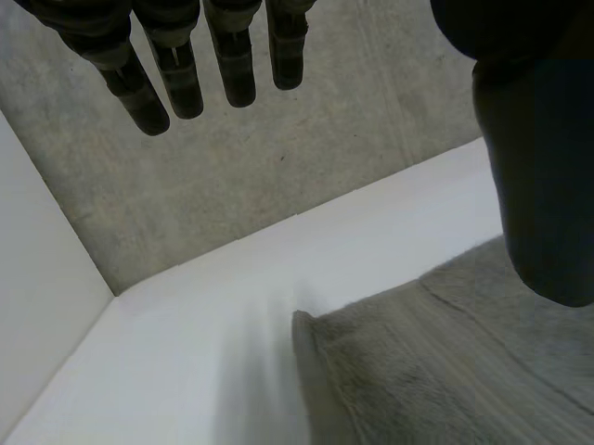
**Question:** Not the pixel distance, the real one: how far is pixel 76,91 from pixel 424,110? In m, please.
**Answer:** Roughly 0.562 m.

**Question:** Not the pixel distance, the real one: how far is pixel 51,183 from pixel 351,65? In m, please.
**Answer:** Roughly 0.519 m.

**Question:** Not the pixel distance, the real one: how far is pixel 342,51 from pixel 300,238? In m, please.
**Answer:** Roughly 0.315 m.

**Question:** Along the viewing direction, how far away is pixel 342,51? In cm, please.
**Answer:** Roughly 58.5 cm.

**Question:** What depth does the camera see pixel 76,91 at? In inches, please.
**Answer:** Roughly 21.7 in.

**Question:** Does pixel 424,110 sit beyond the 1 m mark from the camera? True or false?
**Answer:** False.

